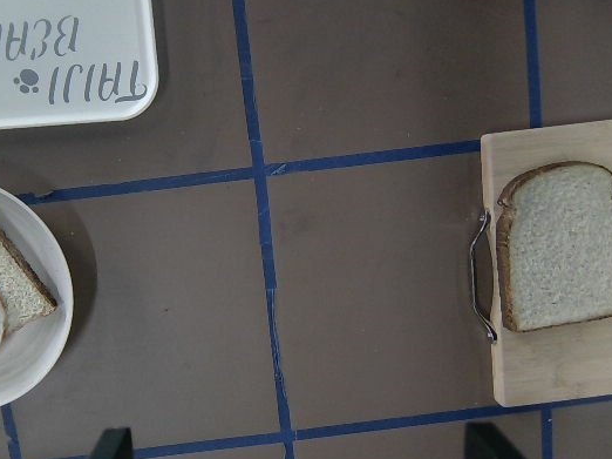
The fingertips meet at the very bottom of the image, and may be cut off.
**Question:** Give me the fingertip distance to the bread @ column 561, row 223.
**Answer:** 38 cm from the fingertips.

